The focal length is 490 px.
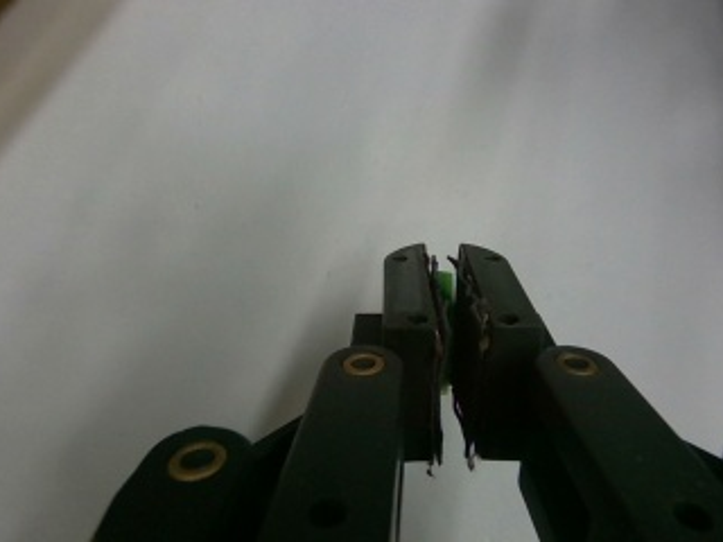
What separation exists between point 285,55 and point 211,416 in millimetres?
113

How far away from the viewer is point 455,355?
89 mm

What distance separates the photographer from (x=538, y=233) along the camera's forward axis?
0.462 feet

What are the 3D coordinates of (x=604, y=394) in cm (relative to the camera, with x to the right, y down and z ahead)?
(3.2, 1.6, 6.3)

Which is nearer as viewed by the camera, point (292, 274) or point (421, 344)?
point (421, 344)

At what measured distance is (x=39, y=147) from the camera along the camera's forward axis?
13.6 cm

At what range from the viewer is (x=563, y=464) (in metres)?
0.06

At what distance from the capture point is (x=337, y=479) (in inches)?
2.04

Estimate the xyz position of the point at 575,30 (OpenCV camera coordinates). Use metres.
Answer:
(0.081, -0.092, 0.180)

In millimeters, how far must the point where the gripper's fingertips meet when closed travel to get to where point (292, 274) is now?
40

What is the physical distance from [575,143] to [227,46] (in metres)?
0.12

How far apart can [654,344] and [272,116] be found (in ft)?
0.42

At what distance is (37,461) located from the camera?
105 millimetres

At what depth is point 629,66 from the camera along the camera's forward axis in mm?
175

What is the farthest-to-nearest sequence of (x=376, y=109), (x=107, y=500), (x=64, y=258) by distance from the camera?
(x=376, y=109)
(x=64, y=258)
(x=107, y=500)

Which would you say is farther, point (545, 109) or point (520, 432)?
point (545, 109)

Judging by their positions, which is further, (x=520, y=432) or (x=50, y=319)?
(x=50, y=319)

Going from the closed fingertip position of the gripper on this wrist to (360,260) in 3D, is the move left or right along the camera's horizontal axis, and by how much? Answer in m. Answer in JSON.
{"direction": "left", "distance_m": 0.018}

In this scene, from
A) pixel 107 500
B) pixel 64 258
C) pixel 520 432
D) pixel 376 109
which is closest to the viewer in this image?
pixel 520 432

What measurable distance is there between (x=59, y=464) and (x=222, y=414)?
0.109ft

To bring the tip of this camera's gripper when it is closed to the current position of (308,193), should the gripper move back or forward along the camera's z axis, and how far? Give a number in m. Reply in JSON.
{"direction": "forward", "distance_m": 0.027}

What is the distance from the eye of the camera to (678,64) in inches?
7.03

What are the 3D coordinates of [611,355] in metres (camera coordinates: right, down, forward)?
(0.067, 0.023, 0.127)

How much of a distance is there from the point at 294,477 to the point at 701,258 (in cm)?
14.6

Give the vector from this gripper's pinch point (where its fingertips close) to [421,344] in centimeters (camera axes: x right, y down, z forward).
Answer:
(-0.8, 0.5, -3.4)

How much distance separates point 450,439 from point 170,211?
91mm

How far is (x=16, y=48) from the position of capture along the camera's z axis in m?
0.15
